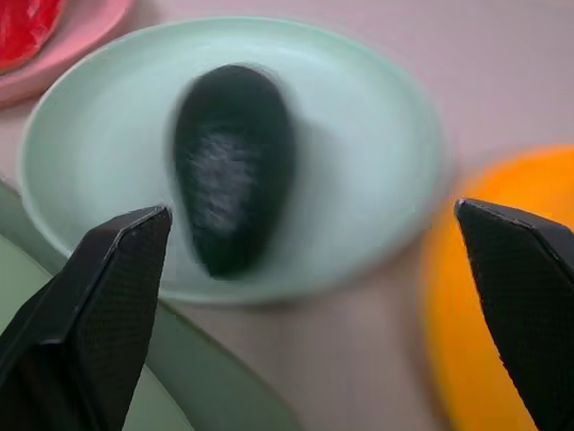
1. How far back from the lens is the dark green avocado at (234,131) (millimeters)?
The camera sees the dark green avocado at (234,131) at a depth of 160 mm.
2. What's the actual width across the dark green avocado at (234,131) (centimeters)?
The width across the dark green avocado at (234,131) works out to 4.6 cm.
